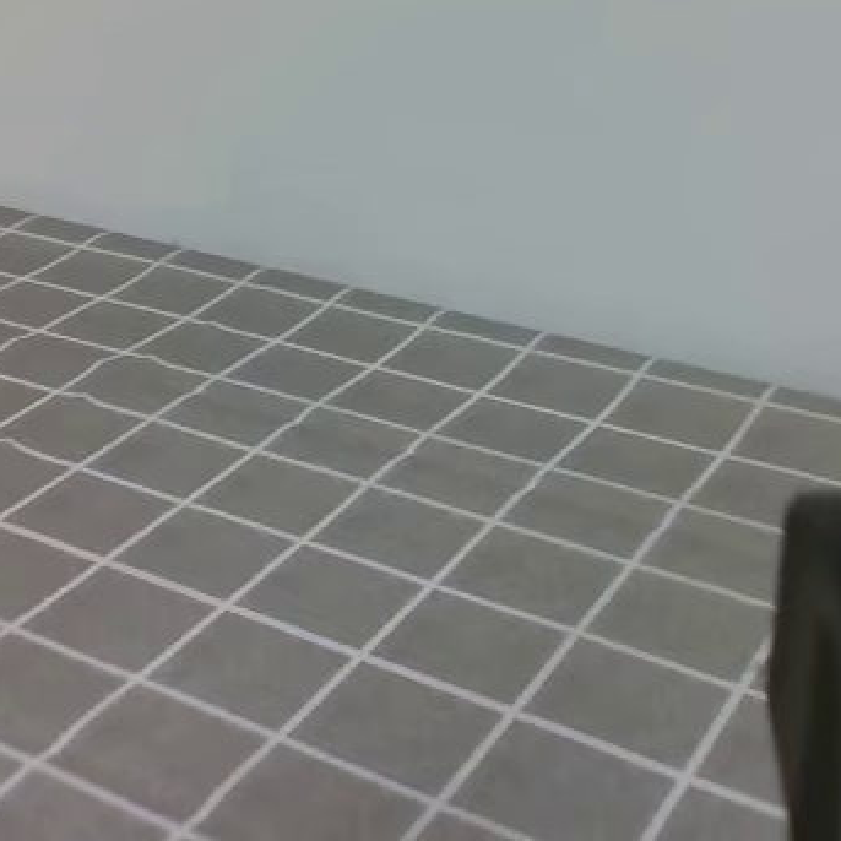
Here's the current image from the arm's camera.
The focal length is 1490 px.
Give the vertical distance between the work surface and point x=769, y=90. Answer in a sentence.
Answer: Measured up from the work surface, point x=769, y=90 is at 4.3 inches.
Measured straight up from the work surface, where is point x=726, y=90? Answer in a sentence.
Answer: Relative to the work surface, the height of point x=726, y=90 is 4.3 inches.
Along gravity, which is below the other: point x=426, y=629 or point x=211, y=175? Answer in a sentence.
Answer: Of point x=426, y=629 and point x=211, y=175, point x=426, y=629 is lower.
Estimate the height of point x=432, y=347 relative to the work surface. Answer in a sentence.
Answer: Point x=432, y=347 is 0.0 inches above the work surface.
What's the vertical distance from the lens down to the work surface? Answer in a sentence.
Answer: The lens's height over the work surface is 10.0 inches.
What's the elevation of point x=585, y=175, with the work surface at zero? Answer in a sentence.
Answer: Relative to the work surface, the height of point x=585, y=175 is 2.7 inches.
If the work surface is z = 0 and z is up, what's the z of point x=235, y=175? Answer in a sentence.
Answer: Measured up from the work surface, point x=235, y=175 is at 1.6 inches.
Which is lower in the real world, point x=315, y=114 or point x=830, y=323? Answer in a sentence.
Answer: The one that's lower is point x=830, y=323.
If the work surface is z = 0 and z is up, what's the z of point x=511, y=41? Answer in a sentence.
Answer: Measured up from the work surface, point x=511, y=41 is at 4.6 inches.
